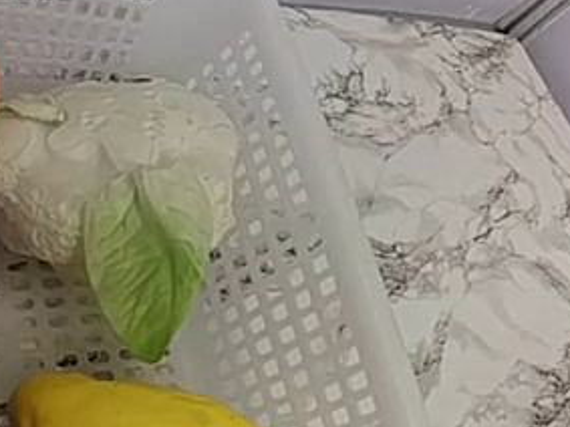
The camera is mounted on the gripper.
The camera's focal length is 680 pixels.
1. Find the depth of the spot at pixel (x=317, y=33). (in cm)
Roughly 53.4 centimetres
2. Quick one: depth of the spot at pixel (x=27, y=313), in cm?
Roughly 29.3 centimetres
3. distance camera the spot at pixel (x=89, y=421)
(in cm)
Roughly 22.9 centimetres
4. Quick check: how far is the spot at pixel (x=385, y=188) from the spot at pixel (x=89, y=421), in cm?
Roughly 30.4 centimetres
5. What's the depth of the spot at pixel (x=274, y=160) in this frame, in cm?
Roughly 31.1 centimetres
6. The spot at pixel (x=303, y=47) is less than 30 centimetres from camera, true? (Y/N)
N
